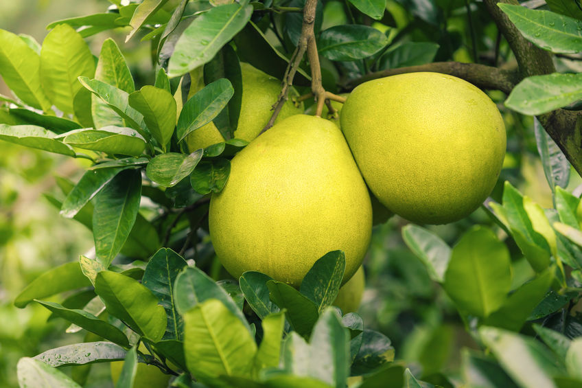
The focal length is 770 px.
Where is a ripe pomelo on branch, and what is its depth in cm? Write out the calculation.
Position in the image: (291, 202)
Opposite edges: (228, 270), (346, 143)
Size in the image = √((346 - 228)² + (270 - 143)²) = 173 px
True size ≈ 15.4 cm
Depth = focal length × true size / size in the image = 770 × 15.4 / 173 = 68.5 cm
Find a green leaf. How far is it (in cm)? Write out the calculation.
Position in the image: (115, 214)
Opposite edges: (101, 261), (130, 169)
Size in the image = √((130 - 101)² + (261 - 169)²) = 96 px
True size ≈ 9.1 cm
Depth = focal length × true size / size in the image = 770 × 9.1 / 96 = 73.0 cm
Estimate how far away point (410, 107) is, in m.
0.698
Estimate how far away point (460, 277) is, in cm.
53.8
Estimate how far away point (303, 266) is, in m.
0.685
